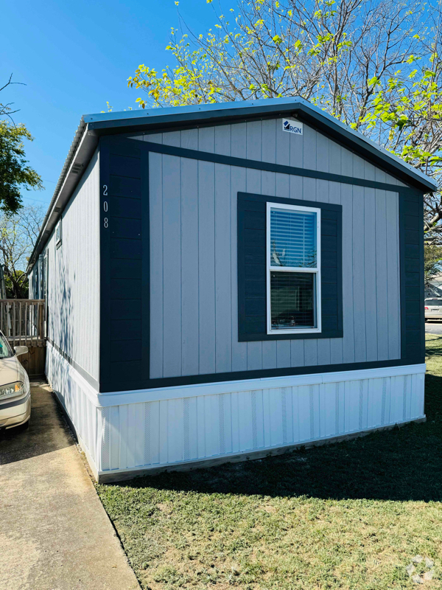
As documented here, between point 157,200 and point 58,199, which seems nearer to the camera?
point 157,200

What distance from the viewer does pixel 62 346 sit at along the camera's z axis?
21.1 feet

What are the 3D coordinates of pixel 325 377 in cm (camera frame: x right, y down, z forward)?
(131, 102, 504)

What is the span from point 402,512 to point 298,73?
1068cm

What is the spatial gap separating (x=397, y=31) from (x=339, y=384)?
9.48 metres

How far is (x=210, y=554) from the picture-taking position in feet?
8.98

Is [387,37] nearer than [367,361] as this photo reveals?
No

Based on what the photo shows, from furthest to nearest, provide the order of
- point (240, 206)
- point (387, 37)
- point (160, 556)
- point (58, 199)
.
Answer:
point (387, 37)
point (58, 199)
point (240, 206)
point (160, 556)

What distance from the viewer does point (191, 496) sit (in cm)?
357

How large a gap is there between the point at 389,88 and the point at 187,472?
8865mm

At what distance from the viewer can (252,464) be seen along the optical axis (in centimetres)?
438

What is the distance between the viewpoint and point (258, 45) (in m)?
10.6

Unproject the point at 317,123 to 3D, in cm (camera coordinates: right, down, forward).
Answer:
(122, -216, 508)

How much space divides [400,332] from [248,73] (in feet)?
27.2

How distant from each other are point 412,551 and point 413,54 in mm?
10741

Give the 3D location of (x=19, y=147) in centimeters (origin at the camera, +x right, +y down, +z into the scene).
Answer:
(-633, -462, 1269)

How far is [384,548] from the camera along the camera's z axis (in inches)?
113

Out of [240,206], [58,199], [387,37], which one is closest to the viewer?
[240,206]

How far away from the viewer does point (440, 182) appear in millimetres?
10320

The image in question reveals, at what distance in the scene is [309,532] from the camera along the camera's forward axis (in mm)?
3047

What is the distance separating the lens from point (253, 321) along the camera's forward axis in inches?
181

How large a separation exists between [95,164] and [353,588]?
4094 mm
